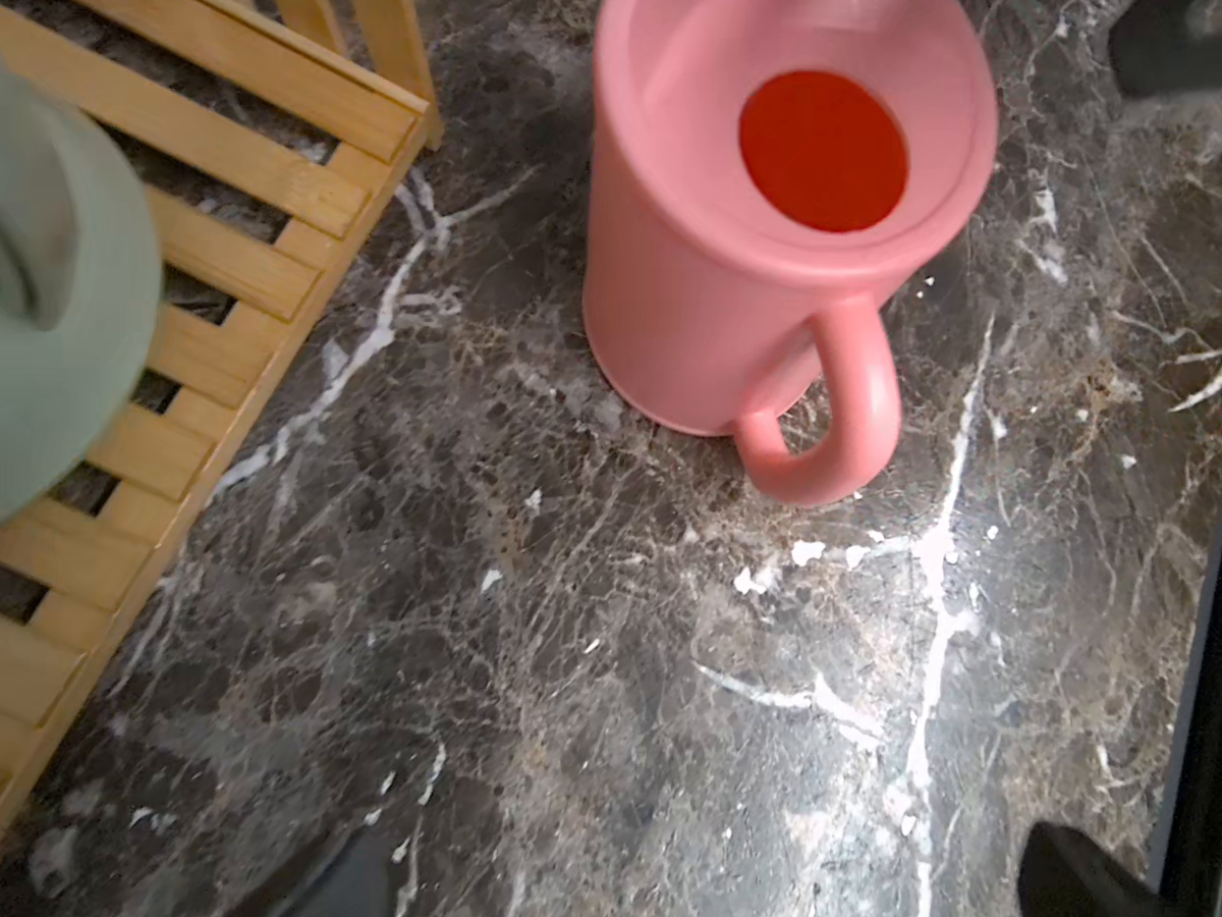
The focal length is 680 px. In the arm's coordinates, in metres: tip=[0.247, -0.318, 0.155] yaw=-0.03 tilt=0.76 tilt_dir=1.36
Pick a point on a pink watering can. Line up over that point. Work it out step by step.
Pink watering can: pixel (792, 82)
Spot straight below the gripper: (630, 750)
Gap right in the picture ≈ 0.026 m
Gap up in the picture ≈ 0.144 m
Picture right, in the arm's axes = (cos(yaw), sin(yaw)) = (cos(-0.03), sin(-0.03)) = (1.000, -0.030)
Picture up, in the arm's axes = (-sin(yaw), cos(yaw)) = (0.030, 1.000)
Move = gap right × picture right + gap up × picture up = 0.026 × (1.000, -0.030) + 0.144 × (0.030, 1.000) = (0.030, 0.143) m
Target = tip + move = (0.247, -0.318) + (0.030, 0.143) = (0.277, -0.175) m
Length of the move = √(0.030² + 0.143²) = 0.146 m
Already lined up (within 0.02 m)? 0.146 ≥ 0.02, so no
